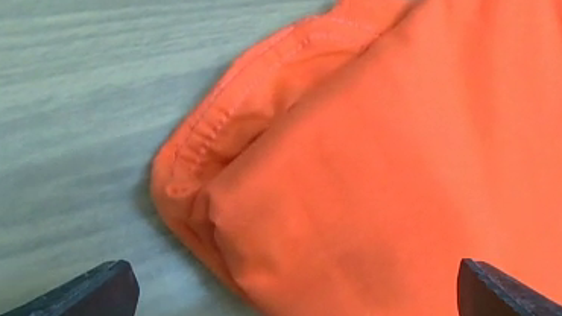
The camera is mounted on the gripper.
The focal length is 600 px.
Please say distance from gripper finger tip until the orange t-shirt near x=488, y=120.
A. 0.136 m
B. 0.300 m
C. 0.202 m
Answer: A
